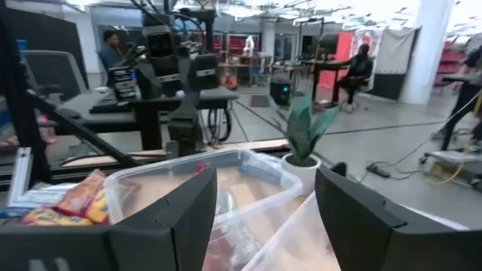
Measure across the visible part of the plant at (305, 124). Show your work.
Physical size: about 13.3 cm
Opposite edges: (283, 132), (337, 114)
Apparent size = sqrt((337 - 283)^2 + (132 - 114)^2) = 57 px
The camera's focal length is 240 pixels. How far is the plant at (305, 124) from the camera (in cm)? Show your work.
Distance = focal length * physical size / apparent size = 240 * 13.3 / 57 = 56.0 cm
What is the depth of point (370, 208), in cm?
6.8
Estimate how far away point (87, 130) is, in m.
0.639
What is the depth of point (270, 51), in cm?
547.2
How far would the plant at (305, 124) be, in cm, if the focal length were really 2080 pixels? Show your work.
Distance = focal length * physical size / apparent size = 2080 * 13.3 / 57 = 485.3 cm
